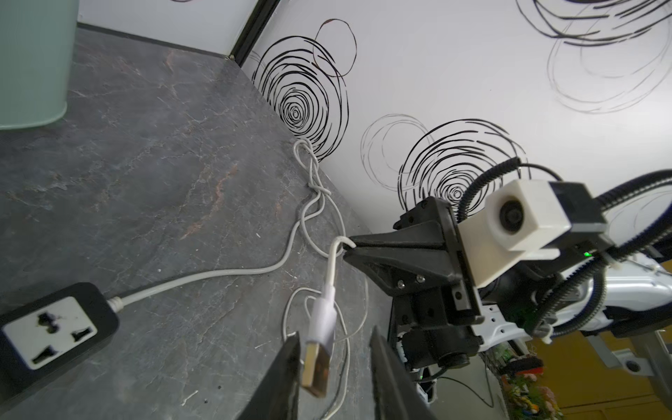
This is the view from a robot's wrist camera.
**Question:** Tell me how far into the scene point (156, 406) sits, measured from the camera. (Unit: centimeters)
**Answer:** 20.3 centimeters

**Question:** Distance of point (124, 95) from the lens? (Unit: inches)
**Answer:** 13.4 inches

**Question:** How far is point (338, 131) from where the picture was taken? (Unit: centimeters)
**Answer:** 67.9 centimeters

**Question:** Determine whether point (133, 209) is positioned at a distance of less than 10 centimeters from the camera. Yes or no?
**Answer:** no

